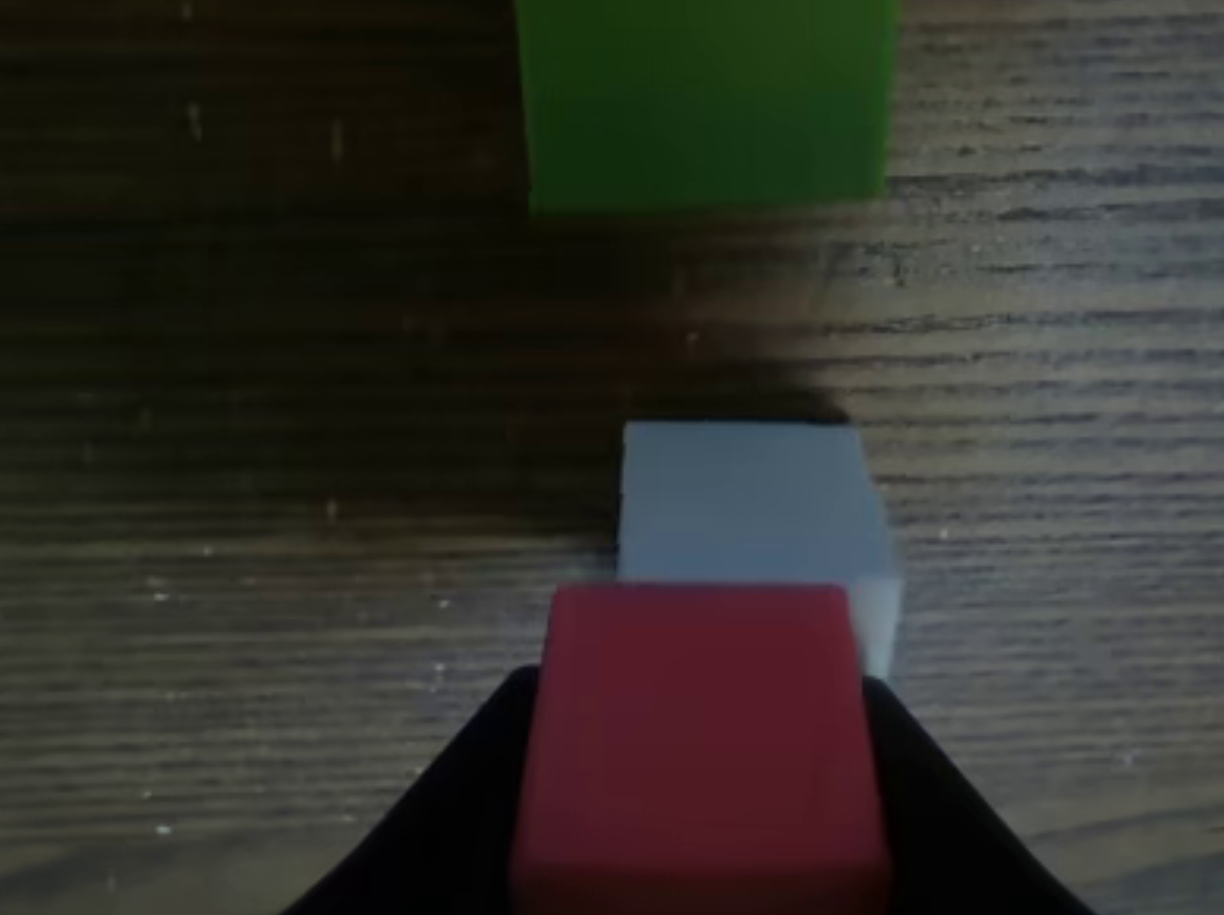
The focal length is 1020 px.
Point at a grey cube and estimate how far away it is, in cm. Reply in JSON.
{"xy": [753, 529], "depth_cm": 10.1}
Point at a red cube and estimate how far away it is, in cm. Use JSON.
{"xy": [700, 746], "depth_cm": 7.6}
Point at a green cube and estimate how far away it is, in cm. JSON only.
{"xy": [706, 11], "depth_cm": 6.8}
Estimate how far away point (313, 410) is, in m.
0.11
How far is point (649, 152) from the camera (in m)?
0.07
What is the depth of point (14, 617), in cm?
12.2
